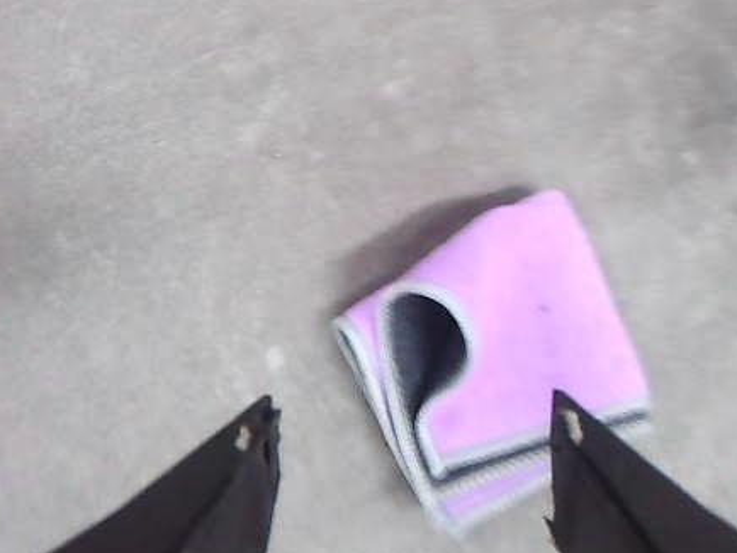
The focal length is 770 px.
Determine the distance from the cloth seen at column 503, row 353 to the surface at column 391, row 431.
2.4 inches.
Determine the distance from the surface at column 418, row 180 to the surface at column 106, row 399.
6.8 inches.
Determine the distance from the surface at column 528, row 521 to the surface at column 715, row 240.
7.3 inches.
